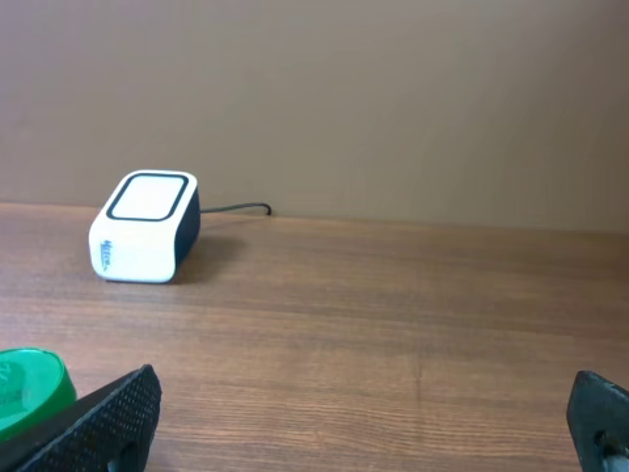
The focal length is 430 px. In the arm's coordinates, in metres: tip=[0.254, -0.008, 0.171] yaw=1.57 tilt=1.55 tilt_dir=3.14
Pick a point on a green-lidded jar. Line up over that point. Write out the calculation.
Green-lidded jar: at (11, 387)
Going straight down, the gripper lands: below the picture
Error right in the picture ≈ -0.173 m
Error up in the picture ≈ 0.087 m
Picture right, in the arm's axes = (cos(yaw), sin(yaw)) = (cos(1.57), sin(1.57)) = (0.001, 1.000)
Picture up, in the arm's axes = (-sin(yaw), cos(yaw)) = (-1.000, 0.001)
Move = error right × picture right + error up × picture up = -0.173 × (0.001, 1.000) + 0.087 × (-1.000, 0.001) = (-0.087, -0.173) m
New position = tip + move = (0.254, -0.008) + (-0.087, -0.173) = (0.167, -0.181) m
Distance to move = √((-0.087)² + (-0.173)²) = 0.194 m
Lined up already (within 0.02 m)? 0.194 ≥ 0.02, so no
